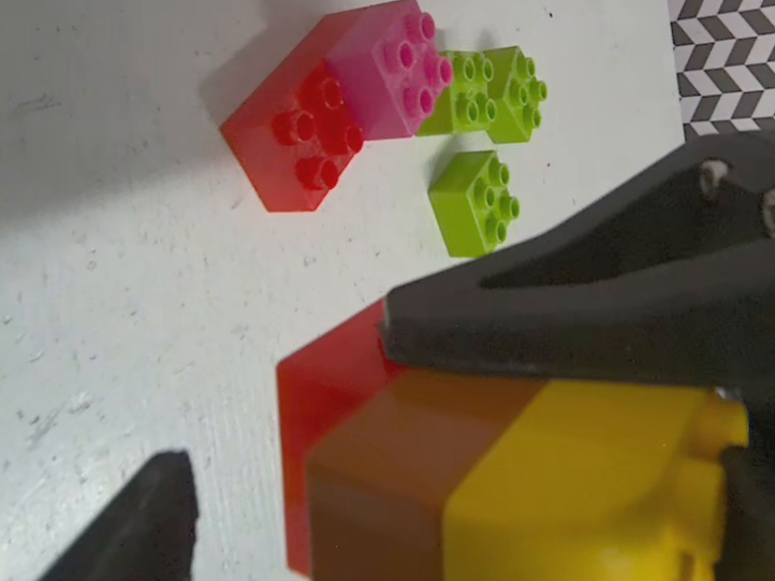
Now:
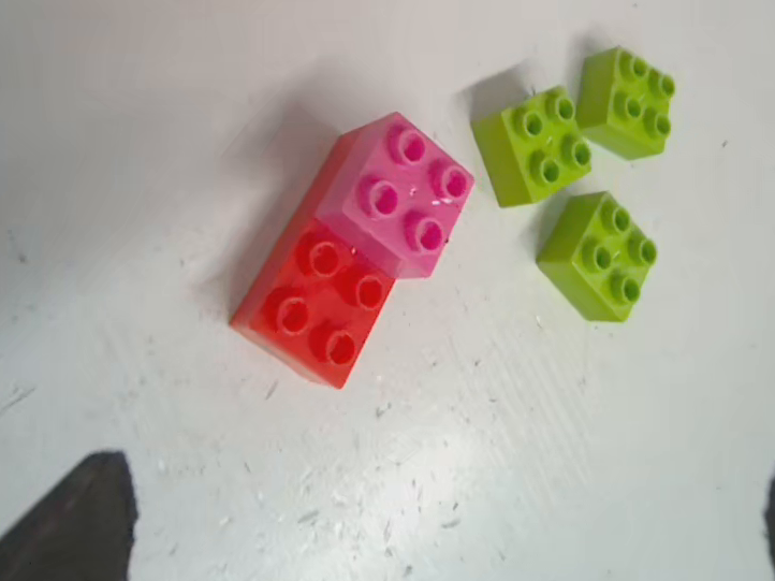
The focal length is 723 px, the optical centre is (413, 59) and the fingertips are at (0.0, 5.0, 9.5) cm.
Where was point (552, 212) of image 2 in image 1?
[443, 157]
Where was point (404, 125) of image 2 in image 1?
[418, 11]
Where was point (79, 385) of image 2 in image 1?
[95, 116]
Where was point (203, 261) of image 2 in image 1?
[213, 62]
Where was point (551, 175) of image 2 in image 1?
[468, 117]
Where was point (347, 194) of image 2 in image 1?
[375, 41]
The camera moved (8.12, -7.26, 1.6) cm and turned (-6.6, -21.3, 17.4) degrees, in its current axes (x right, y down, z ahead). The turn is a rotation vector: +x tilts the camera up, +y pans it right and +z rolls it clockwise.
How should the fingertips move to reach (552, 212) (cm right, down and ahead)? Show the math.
Same point in image 1: (443, 157)
Lens distortion: small
Without the rotation = (443, 157) rotated by (6.6, 21.3, -17.4) degrees = (743, 21)
Disparity in x = 743 − 552 = 191 px
Pixels from centre = 743 − 413 = 330 px
Depth = (focal length × move right − pixels from centre × move ahead) / disparity = (723 × 8.12 − 330 × 1.6) / 191 = (5870.76 − 528) / 191 = 5342.76 / 191 = 28.0 cm
Right of the camera ≈ 5.3 cm
Down from the camera ≈ 5.5 cm
From the fingertips = (right, down, depth) − fingertips = (5.3, 5.5, 28.0) − (0.0, 5.0, 9.5) = (5.3, 0.5, 18.5) cm
Would the fingertips close on that exact spot? no
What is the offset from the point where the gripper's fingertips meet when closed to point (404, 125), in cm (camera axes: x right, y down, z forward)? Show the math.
Same point in image 1: (418, 11)
Lens distortion: small
Without the rotation = (418, 11) rotated by (6.6, 21.3, -17.4) degrees = (669, -122)
Disparity in x = 669 − 404 = 265 px
Pixels from centre = 669 − 413 = 256 px
Depth = (focal length × move right − pixels from centre × move ahead) / disparity = (723 × 8.12 − 256 × 1.6) / 265 = (5870.76 − 409.6) / 265 = 5461.16 / 265 = 20.6 cm
Right of the camera ≈ -0.3 cm
Down from the camera ≈ 1.7 cm
From the fingertips = (right, down, depth) − fingertips = (-0.3, 1.7, 20.6) − (0.0, 5.0, 9.5) = (-0.3, -3.3, 11.1) cm
Would the fingertips close on that exact spot? no
